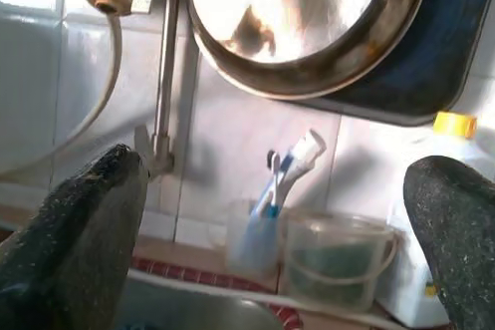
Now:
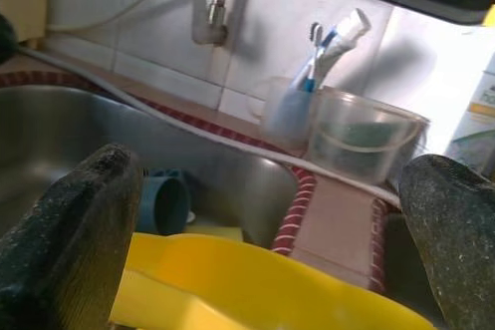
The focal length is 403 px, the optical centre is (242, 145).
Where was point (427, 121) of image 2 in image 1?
[402, 233]
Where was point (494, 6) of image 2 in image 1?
[440, 114]
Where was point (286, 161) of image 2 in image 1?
[263, 300]
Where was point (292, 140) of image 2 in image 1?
[263, 269]
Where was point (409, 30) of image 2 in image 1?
[361, 137]
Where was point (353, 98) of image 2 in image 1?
[325, 226]
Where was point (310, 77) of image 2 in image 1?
[272, 203]
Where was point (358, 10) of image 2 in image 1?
[311, 131]
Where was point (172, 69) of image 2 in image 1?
hidden
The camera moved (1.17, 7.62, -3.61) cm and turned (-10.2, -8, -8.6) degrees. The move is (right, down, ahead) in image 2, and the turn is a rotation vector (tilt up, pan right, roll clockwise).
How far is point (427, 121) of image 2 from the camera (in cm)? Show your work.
In image 1: (402, 233)
Lens distortion: small
Corrected for the turn = (402, 233) rotated by (10.2, 8, 8.6) degrees = (455, 191)
Disparity in y = 191 − 121 = 70 px
Pixels from centre = 191 − 145 = 46 px
Depth = (focal length × move down − pixels from centre × move ahead) / disparity = (403 × 7.62 − 46 × (-3.61)) / 70 = (3070.86 − (-166.06)) / 70 = 3236.92 / 70 = 46.2 cm
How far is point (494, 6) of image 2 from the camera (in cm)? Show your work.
In image 1: (440, 114)
Lens distortion: small
Corrected for the turn = (440, 114) rotated by (10.2, 8, 8.6) degrees = (530, 73)
Disparity in y = 73 − 6 = 67 px
Pixels from centre = 73 − 145 = -72 px
Depth = (focal length × move down − pixels from centre × move ahead) / disparity = (403 × 7.62 − (-72) × (-3.61)) / 67 = (3070.86 − 259.92) / 67 = 2810.94 / 67 = 42.0 cm
